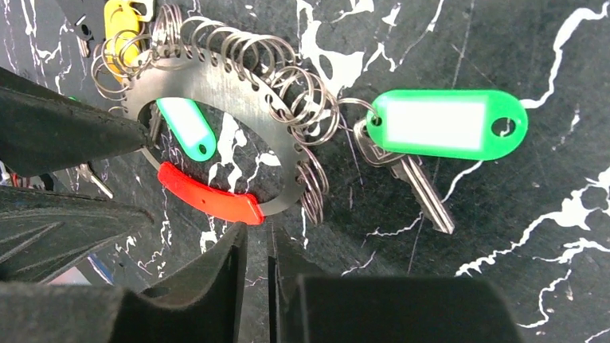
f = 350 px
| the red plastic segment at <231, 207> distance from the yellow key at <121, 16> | 118 mm |
